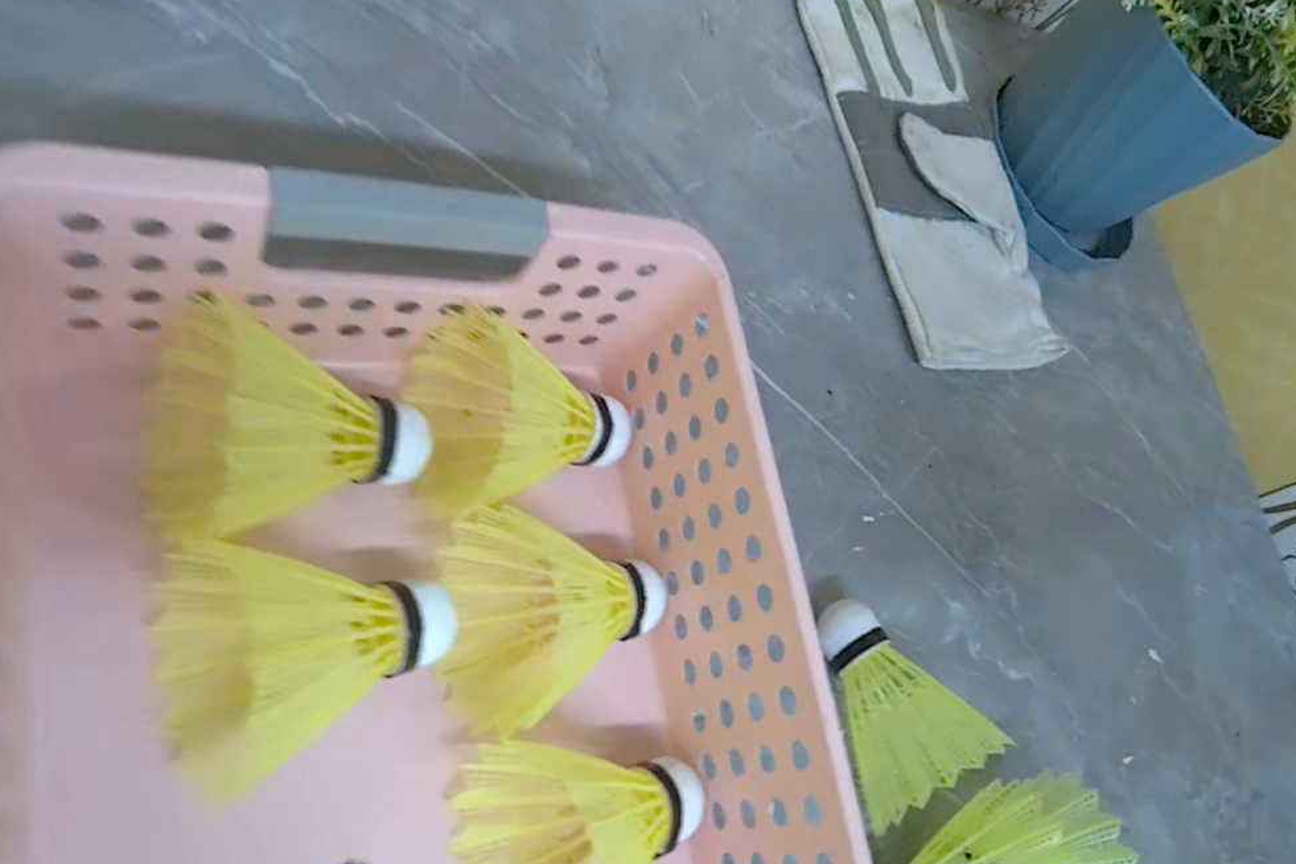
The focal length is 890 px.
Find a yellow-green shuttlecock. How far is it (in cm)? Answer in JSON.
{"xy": [546, 604], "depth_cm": 27.5}
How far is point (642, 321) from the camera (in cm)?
32.5
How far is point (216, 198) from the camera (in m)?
0.221
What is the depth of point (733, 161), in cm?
44.9
